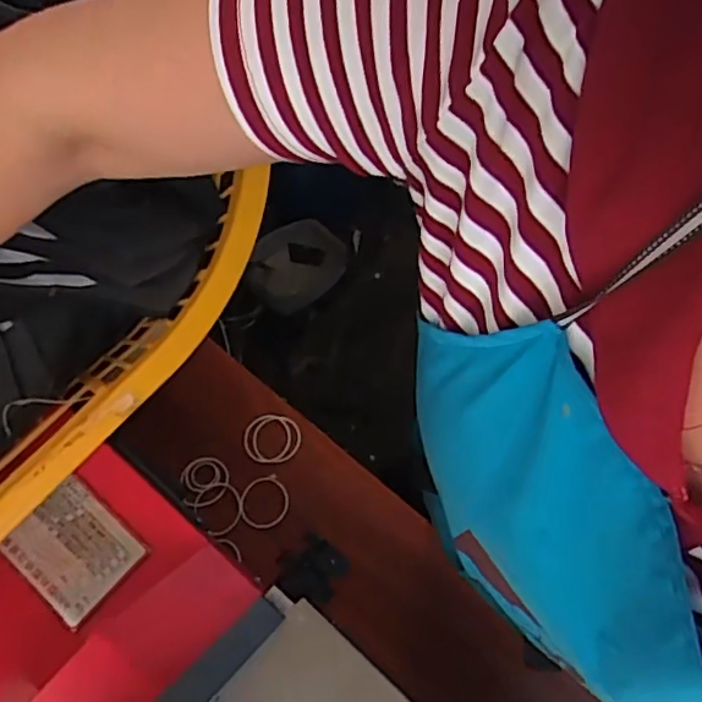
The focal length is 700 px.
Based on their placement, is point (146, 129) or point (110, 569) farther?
point (110, 569)

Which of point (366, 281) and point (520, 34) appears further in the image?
point (366, 281)

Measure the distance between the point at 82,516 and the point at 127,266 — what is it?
0.568ft

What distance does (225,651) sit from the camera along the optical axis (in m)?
0.406

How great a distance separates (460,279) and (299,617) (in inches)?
10.69

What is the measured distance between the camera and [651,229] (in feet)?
0.717

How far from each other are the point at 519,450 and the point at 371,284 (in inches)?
47.03

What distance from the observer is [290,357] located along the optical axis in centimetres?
140.3

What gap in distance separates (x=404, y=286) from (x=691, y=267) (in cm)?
128.6

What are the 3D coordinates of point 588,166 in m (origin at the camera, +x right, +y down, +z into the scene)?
(0.076, -0.059, 0.223)

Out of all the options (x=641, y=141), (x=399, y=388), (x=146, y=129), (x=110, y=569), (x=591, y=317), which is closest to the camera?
(x=641, y=141)

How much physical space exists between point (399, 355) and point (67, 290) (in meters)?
1.035

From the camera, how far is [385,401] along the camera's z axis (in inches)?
56.76

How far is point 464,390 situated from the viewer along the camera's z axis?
0.308 m

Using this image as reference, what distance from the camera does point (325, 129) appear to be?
29.1 cm

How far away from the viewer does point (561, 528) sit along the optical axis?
0.278m

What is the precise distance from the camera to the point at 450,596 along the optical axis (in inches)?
25.00

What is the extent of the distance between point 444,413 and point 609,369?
110 mm

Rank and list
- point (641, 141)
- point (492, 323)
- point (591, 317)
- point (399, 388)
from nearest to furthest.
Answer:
point (641, 141)
point (591, 317)
point (492, 323)
point (399, 388)

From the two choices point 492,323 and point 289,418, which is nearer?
point 492,323

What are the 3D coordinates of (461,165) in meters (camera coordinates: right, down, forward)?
(0.041, -0.068, 0.256)

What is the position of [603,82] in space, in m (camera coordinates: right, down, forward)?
(0.077, -0.081, 0.212)

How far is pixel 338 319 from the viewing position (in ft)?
4.761
